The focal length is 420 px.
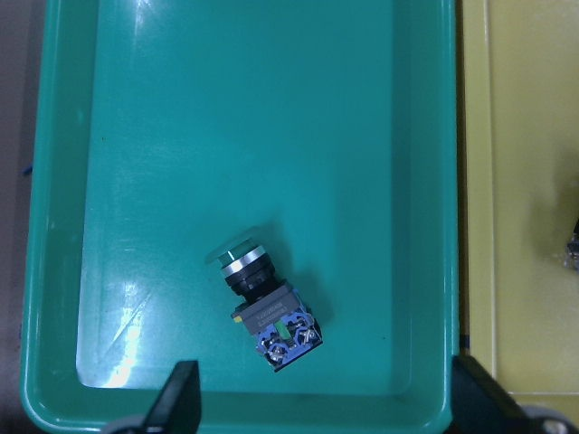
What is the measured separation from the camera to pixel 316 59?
27.7 cm

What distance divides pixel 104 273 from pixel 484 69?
26.4 centimetres

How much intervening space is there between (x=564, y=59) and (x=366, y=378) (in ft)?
0.799

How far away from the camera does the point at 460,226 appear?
24.5 centimetres

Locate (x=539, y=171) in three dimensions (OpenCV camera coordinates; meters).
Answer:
(0.159, -0.029, 0.269)

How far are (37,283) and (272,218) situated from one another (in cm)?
14.3

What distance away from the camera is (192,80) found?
0.910 ft

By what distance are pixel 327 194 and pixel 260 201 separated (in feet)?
0.142

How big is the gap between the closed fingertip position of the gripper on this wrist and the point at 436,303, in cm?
11.2

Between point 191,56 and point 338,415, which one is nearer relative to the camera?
point 338,415

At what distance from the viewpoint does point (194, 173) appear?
27.3 cm

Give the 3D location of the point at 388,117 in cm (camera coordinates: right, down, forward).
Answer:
(6.3, -6.4, 27.4)

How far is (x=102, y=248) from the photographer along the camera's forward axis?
0.269 m

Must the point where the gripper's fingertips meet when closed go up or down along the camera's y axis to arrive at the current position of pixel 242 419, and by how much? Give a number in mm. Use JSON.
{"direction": "down", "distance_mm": 61}

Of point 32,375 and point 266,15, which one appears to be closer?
point 32,375

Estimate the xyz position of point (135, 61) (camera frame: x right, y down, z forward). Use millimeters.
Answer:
(-103, -103, 278)

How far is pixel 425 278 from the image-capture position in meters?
0.253

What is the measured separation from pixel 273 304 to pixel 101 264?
0.384ft

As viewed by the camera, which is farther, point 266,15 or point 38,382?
point 266,15

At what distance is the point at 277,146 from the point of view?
0.273 meters

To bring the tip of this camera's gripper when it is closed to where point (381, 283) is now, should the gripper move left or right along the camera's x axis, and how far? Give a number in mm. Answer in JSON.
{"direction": "right", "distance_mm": 45}

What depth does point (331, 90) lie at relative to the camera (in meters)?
0.276

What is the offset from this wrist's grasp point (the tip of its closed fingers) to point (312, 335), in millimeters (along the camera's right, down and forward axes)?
(0, 10, 79)

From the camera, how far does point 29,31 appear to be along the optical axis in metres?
0.282

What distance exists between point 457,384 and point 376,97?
0.191 metres
